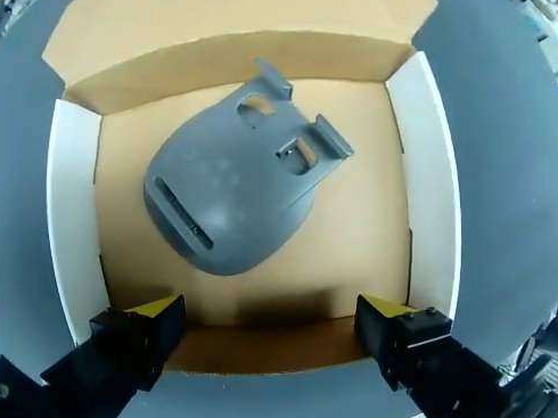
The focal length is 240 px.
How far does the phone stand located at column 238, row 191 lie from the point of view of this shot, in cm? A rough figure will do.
It's roughly 11 centimeters from the lens.
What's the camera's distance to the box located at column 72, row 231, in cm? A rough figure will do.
Looks like 10 centimeters.
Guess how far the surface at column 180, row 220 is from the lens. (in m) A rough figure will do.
0.11 meters, roughly.
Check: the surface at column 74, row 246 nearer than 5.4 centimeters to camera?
no
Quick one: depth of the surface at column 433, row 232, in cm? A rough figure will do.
It's 11 centimeters away.
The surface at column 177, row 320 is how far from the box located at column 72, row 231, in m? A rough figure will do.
I'd say 0.08 meters.
